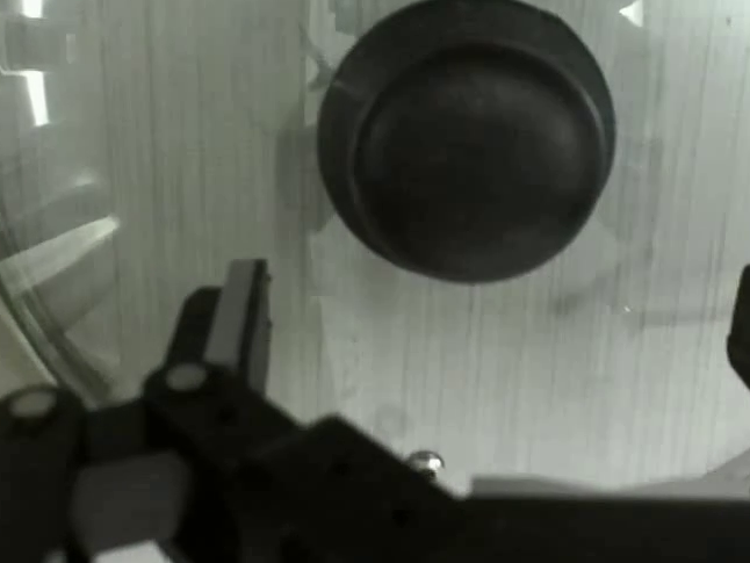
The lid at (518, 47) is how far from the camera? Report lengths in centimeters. 15.1
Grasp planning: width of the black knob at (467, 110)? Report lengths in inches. 2.1
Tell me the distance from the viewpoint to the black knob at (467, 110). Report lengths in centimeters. 14.9
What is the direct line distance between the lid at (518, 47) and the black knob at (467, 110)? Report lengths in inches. 0.6
